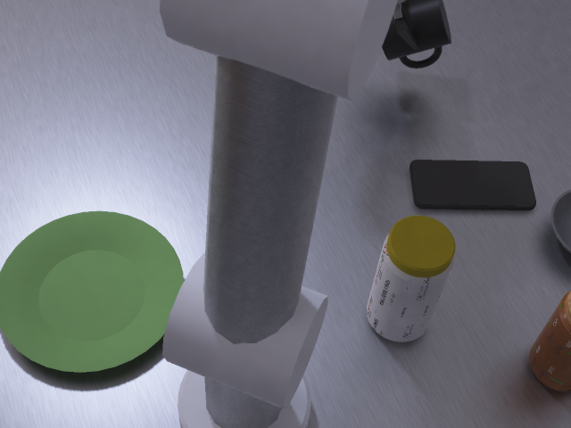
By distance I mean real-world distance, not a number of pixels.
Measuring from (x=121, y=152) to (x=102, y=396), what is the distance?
1.060ft

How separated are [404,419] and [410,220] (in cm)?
20.8

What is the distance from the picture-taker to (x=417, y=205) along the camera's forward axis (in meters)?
1.033

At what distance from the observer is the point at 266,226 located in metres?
0.573

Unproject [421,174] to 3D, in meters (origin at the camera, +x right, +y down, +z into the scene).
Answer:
(0.168, -0.049, 1.057)

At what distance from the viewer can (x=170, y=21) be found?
1.530 feet

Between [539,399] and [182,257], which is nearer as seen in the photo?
[539,399]

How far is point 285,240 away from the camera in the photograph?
23.22 inches

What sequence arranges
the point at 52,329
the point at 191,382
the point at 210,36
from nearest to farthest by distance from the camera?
the point at 210,36 < the point at 191,382 < the point at 52,329

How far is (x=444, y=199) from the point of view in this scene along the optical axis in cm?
103.7

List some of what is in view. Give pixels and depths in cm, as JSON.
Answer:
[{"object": "plate", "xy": [88, 291], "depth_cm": 94.2}, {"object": "jar", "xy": [410, 277], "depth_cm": 82.5}]

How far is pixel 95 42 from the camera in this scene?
1.171 metres

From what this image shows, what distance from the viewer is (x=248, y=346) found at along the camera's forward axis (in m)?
0.677

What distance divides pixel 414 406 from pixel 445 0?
642 millimetres

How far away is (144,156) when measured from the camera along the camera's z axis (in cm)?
106.1

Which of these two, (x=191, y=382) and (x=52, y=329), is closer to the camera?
(x=191, y=382)

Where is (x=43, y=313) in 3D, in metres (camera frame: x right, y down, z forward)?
(-0.261, 0.107, 0.924)

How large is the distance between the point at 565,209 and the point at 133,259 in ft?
1.692
